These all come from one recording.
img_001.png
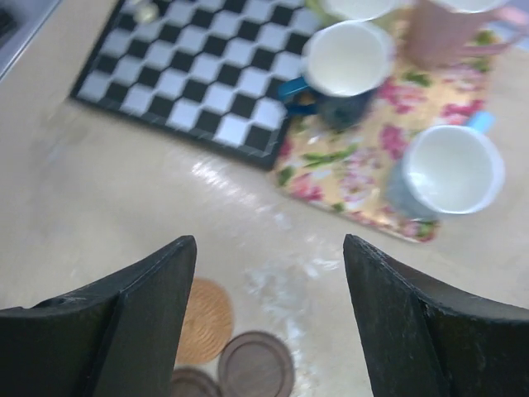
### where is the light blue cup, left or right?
right

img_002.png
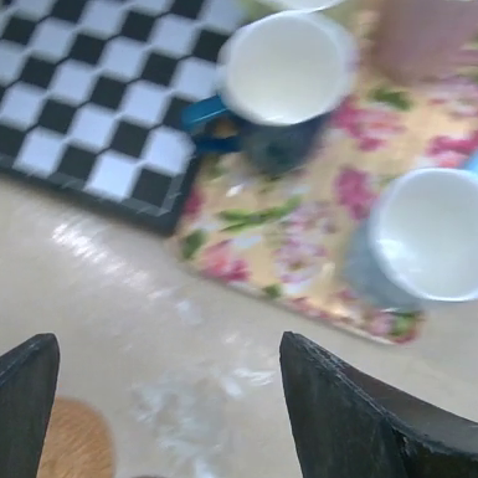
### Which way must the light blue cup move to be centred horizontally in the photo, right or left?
left

